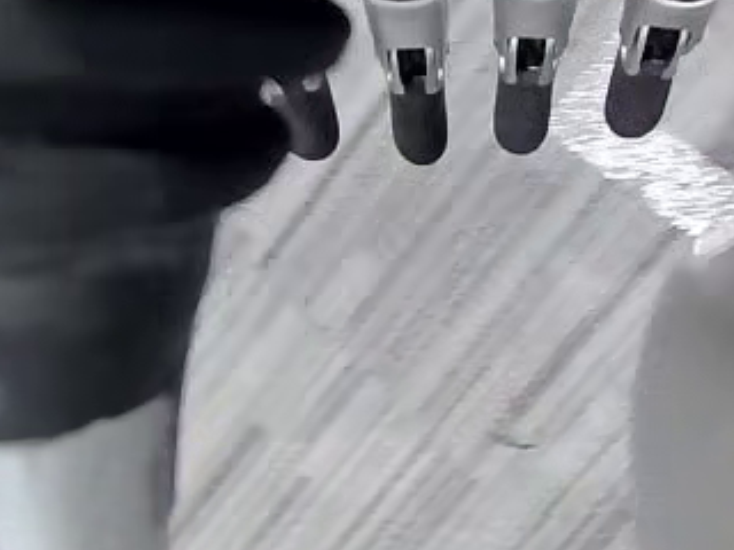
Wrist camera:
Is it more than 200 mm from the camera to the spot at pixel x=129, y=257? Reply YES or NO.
NO
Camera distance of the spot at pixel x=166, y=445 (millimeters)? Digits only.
79
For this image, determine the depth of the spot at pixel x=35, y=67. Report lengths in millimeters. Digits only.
50
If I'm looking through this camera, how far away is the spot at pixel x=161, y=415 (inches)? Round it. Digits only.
3
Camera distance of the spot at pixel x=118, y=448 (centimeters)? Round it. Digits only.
7
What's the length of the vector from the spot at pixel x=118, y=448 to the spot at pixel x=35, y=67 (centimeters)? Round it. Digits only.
4
